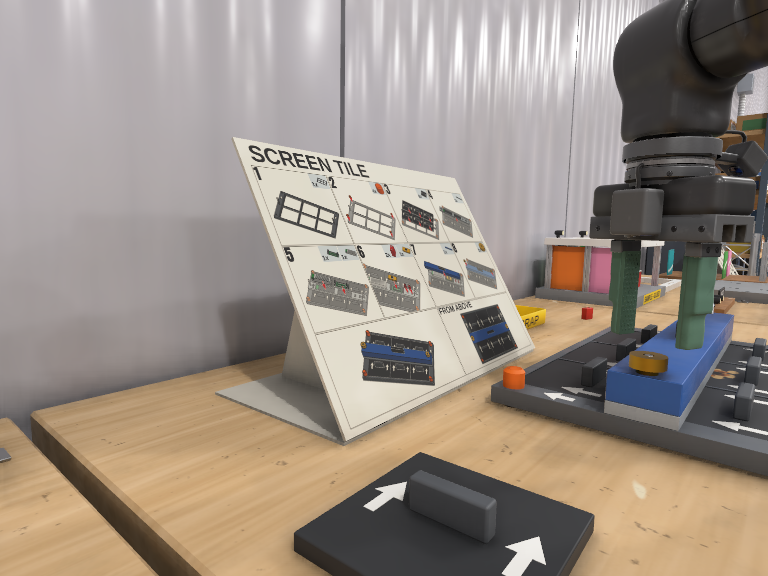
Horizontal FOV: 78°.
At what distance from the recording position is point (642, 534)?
0.29 m

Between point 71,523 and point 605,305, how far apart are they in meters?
1.17

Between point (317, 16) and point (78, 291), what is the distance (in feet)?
1.63

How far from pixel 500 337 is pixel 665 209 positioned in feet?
1.06

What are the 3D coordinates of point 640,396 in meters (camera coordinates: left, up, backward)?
(-0.219, -0.092, -0.406)

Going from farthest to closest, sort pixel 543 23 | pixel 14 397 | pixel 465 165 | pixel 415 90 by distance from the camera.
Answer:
1. pixel 543 23
2. pixel 465 165
3. pixel 415 90
4. pixel 14 397

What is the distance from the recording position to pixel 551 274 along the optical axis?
1290mm

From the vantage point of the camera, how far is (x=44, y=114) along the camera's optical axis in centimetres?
45.5

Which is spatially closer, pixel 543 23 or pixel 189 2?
pixel 189 2

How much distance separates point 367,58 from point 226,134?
309 mm

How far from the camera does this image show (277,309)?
2.261ft

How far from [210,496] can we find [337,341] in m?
0.17

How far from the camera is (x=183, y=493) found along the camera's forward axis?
32.3 cm

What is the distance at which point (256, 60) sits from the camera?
626 mm

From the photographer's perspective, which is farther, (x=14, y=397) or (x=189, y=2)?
(x=189, y=2)

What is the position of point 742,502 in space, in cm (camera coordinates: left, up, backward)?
(-24.4, -14.6, -32.3)

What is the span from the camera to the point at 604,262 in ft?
3.94

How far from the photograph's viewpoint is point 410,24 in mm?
856

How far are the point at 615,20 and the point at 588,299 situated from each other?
1159 mm

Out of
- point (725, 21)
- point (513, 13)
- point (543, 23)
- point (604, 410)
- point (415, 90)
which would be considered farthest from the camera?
point (543, 23)

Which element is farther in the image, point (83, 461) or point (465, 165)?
point (465, 165)

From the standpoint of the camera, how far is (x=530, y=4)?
3.944 ft

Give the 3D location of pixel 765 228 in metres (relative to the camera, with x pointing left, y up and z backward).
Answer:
(-2.758, 0.430, -3.440)
